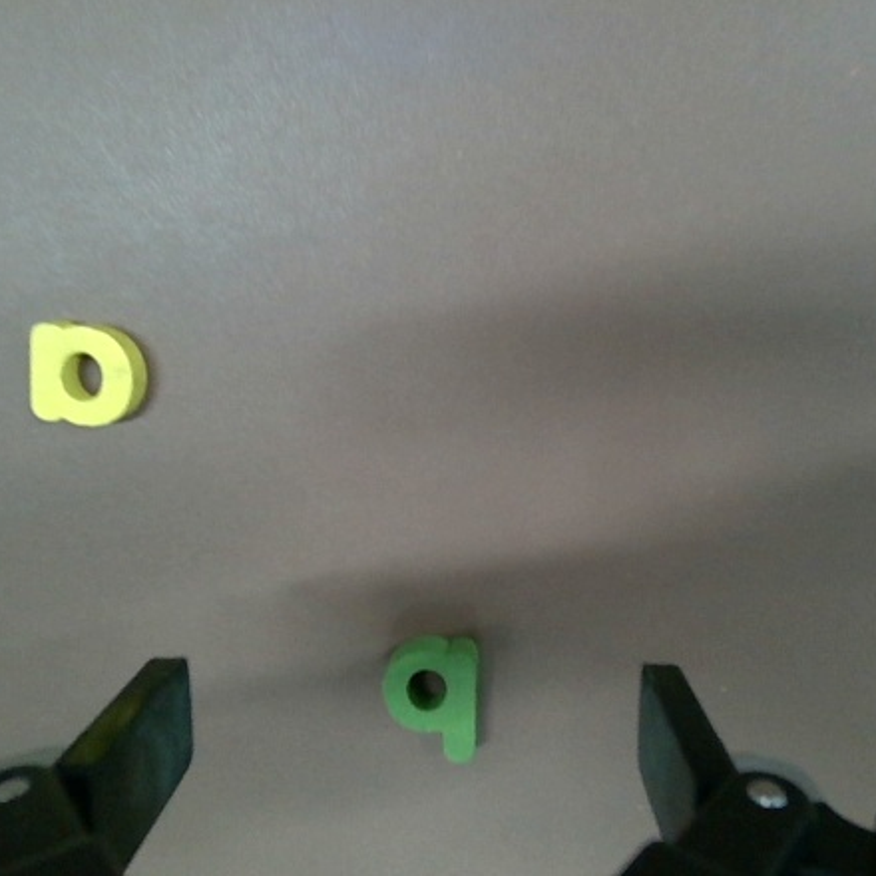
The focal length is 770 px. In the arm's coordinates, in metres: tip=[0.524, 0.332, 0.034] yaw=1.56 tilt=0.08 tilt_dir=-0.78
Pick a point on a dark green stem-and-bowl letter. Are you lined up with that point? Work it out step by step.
Dark green stem-and-bowl letter: at (433, 685)
Going straight down, the gripper lands at: (437, 607)
Offset right in the image ≈ -0.002 m
Offset up in the image ≈ -0.022 m
Image right, in the arm's axes = (cos(yaw), sin(yaw)) = (cos(1.56), sin(1.56)) = (0.011, 1.000)
Image up, in the arm's axes = (-sin(yaw), cos(yaw)) = (-1.000, 0.011)
Move = offset right × image right + offset up × image up = -0.002 × (0.011, 1.000) + (-0.022) × (-1.000, 0.011) = (0.022, -0.002) m
New position = tip + move = (0.524, 0.332) + (0.022, -0.002) = (0.546, 0.330) m
Distance to move = √(0.022² + (-0.002)²) = 0.022 m
Lined up (within 0.02 m)? 0.022 ≥ 0.02, so no
